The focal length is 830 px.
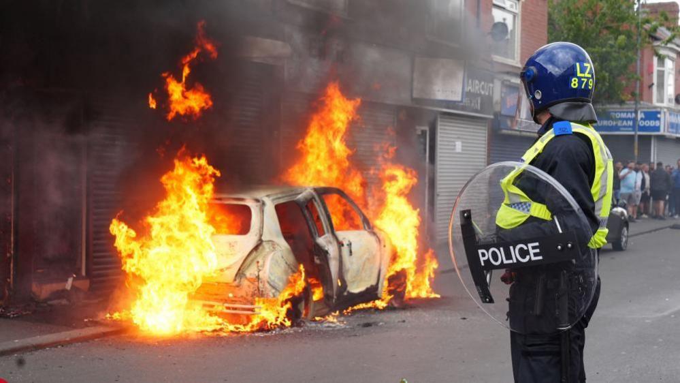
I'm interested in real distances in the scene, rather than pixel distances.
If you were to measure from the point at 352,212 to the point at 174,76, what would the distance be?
3011 mm

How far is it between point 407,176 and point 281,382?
20.8 feet

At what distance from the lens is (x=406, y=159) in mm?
17281

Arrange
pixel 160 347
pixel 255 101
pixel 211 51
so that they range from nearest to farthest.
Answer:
1. pixel 160 347
2. pixel 211 51
3. pixel 255 101

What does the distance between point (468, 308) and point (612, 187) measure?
605 centimetres

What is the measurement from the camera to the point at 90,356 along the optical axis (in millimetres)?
6855

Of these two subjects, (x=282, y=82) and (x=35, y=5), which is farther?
(x=282, y=82)

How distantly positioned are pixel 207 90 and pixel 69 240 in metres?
2.75

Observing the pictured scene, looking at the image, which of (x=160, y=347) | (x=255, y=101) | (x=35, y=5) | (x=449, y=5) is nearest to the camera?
(x=160, y=347)

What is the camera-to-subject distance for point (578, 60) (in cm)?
345

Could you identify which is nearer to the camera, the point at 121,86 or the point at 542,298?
the point at 542,298

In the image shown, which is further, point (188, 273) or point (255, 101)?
point (255, 101)

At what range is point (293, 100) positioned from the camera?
45.3 feet

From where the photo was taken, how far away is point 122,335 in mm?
7707

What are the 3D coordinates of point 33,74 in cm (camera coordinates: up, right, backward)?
(133, -348, -938)

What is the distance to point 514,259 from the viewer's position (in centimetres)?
329

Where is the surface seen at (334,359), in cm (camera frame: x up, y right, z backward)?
(-136, -4, -669)

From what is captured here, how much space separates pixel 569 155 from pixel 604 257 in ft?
42.3

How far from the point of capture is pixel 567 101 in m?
3.43

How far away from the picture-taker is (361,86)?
14.6 m

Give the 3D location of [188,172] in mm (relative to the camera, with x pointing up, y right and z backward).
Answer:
(210, -1640, -8930)

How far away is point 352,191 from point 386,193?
1.09 metres

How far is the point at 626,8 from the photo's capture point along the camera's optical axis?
2450cm
